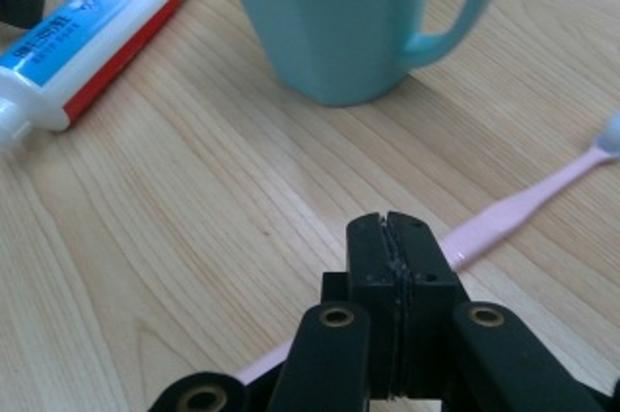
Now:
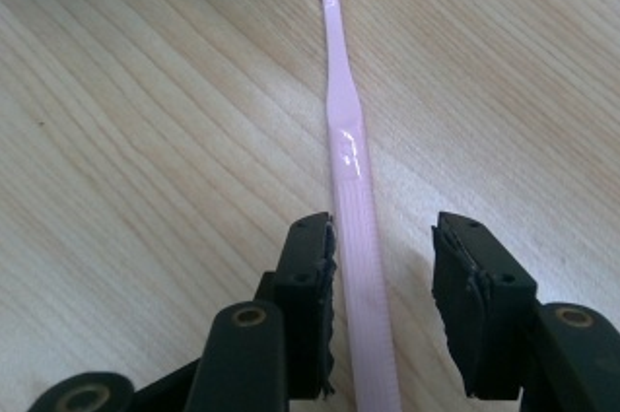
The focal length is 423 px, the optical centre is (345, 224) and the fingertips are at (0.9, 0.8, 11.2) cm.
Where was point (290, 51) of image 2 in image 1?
[503, 186]
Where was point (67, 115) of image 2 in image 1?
[290, 227]
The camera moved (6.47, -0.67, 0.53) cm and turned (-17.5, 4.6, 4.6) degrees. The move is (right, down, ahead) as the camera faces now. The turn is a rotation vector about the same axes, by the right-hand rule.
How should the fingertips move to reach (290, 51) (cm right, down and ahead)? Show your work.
In image 1: (503, 186)
Lens distortion: small
Without the rotation = (503, 186) rotated by (17.5, -4.6, -4.6) degrees = (467, 38)
Parallax in x = 467 - 290 = 177 px
Pixels from centre = 467 - 345 = 122 px
Depth = (focal length * move right - pixels from centre * move ahead) / parallax = (423 * 6.47 - 122 * 0.53) / 177 = (2736.81 - 64.66) / 177 = 2672.15 / 177 = 15.1 cm
Right of the camera = (x - centre x) * depth / focal length = (290 - 345) * 15.1 / 423 = -2.0 cm
Down from the camera = (y - centre y) * depth / focal length = (51 - 224) * 15.1 / 423 = -6.2 cm
From the fingertips = (right, down, depth) - fingertips = (-2.0, -6.2, 15.1) - (0.9, 0.8, 11.2) = (-2.9, -7.0, 3.9) cm
Between the fingers? no
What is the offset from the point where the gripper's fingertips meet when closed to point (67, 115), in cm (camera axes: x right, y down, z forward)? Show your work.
In image 1: (290, 227)
Lens distortion: small
Without the rotation = (290, 227) rotated by (17.5, -4.6, -4.6) degrees = (247, 99)
Parallax in x = 247 - 67 = 180 px
Pixels from centre = 247 - 345 = -98 px
Depth = (focal length * move right - pixels from centre * move ahead) / parallax = (423 * 6.47 - (-98) * 0.53) / 180 = (2736.81 - (-51.94)) / 180 = 2788.75 / 180 = 15.5 cm
Right of the camera = (x - centre x) * depth / focal length = (67 - 345) * 15.5 / 423 = -10.2 cm
Down from the camera = (y - centre y) * depth / focal length = (115 - 224) * 15.5 / 423 = -4.0 cm
From the fingertips = (right, down, depth) - fingertips = (-10.2, -4.0, 15.5) - (0.9, 0.8, 11.2) = (-11.1, -4.8, 4.3) cm
Between the fingers? no
